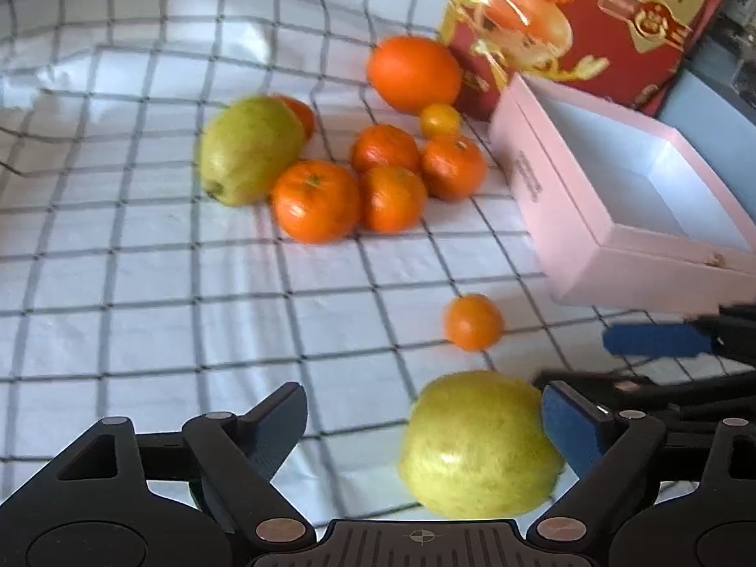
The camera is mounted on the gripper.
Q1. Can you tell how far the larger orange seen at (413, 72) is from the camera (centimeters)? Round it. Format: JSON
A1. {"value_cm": 36}

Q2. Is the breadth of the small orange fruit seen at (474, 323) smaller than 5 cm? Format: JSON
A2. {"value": true}

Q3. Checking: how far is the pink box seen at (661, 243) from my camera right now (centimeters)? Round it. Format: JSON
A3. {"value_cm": 27}

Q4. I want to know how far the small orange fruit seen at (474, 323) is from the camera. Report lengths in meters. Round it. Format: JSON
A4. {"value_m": 0.23}

